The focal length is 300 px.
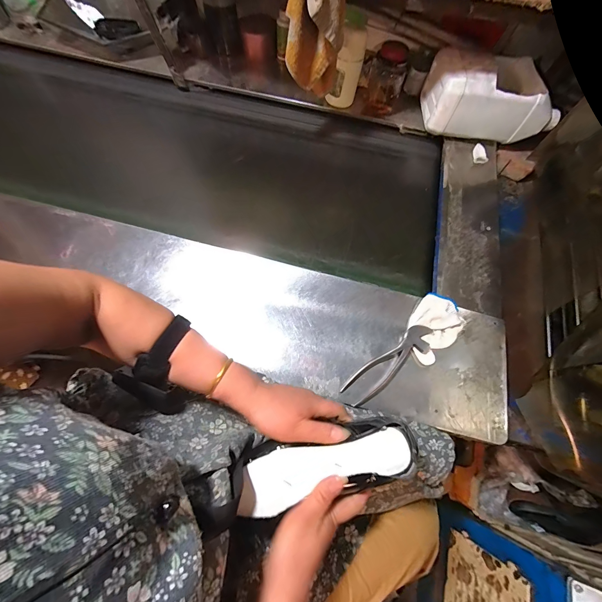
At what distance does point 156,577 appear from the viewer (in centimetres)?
19.1

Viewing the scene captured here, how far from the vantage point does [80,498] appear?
0.17 meters

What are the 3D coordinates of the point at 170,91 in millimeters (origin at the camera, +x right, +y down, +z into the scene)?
(-352, -565, 801)

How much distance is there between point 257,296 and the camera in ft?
1.79

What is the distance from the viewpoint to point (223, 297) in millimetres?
544

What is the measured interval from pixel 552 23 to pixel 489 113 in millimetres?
251

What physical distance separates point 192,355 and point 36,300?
0.15 metres

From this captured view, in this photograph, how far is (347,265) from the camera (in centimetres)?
61.3

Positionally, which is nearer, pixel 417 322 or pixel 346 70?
pixel 417 322

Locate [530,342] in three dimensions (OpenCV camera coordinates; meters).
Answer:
(0.480, 0.087, 0.623)

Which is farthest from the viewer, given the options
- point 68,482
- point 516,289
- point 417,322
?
point 516,289

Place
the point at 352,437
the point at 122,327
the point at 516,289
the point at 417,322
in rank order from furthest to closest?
the point at 516,289, the point at 417,322, the point at 352,437, the point at 122,327

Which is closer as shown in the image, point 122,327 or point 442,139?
point 122,327

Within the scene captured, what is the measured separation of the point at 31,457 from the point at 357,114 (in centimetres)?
92.5

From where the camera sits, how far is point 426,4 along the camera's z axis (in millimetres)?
534

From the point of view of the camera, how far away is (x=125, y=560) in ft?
0.58

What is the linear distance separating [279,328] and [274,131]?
0.53m

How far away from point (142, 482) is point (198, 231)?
1.734 ft

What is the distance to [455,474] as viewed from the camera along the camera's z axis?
37.09 inches

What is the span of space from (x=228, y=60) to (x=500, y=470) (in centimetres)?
138.9

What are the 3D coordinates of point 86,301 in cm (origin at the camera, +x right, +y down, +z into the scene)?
(-21.2, 0.1, 29.3)

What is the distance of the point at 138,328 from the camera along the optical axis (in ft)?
1.05
